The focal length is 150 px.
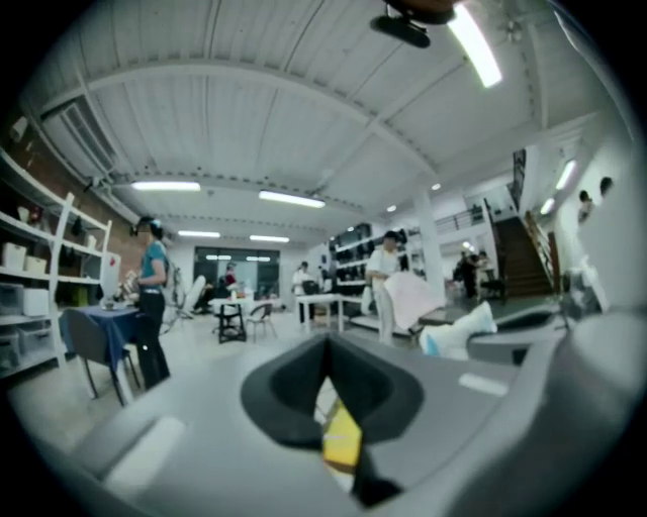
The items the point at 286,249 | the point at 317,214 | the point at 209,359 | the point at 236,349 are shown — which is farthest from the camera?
the point at 286,249

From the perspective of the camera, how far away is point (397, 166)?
2212 millimetres

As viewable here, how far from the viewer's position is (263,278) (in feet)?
17.576

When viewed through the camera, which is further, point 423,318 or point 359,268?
point 359,268

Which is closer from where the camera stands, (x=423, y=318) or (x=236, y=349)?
(x=423, y=318)

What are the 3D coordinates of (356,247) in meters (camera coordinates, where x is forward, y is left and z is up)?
(3.160, -0.657, 0.231)

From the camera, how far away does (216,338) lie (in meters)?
2.341

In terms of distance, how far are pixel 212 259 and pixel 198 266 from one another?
1.869 ft

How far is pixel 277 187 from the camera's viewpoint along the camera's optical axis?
8.918 feet

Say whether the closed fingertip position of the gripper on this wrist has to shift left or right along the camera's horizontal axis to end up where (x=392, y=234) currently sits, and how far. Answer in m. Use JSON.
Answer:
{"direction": "right", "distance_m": 0.857}

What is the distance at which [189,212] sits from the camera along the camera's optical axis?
121.01 inches

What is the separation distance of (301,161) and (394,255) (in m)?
1.970

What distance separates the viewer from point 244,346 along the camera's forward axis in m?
2.127

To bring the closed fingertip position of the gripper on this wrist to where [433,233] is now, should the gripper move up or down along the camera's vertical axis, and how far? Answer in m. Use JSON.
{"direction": "up", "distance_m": 0.477}

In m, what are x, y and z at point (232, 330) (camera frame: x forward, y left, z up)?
(2.816, 2.023, -1.567)

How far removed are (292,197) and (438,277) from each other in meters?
2.806

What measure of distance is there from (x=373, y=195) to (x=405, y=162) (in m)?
1.120

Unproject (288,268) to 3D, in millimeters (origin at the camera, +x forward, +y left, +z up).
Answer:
(5698, 1400, -357)

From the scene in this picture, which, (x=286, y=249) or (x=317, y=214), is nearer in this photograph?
(x=317, y=214)

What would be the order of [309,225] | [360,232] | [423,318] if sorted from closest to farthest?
[423,318]
[309,225]
[360,232]

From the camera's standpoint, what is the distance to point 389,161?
2.109 m

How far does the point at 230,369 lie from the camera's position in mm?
1434

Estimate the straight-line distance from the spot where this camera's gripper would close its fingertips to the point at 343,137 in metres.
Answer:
2.317

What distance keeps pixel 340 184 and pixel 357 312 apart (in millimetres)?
2904

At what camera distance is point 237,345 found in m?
2.140

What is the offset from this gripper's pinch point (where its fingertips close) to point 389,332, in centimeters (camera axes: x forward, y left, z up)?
(162.0, -80.9, -88.7)

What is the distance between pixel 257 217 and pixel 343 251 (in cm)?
255.4
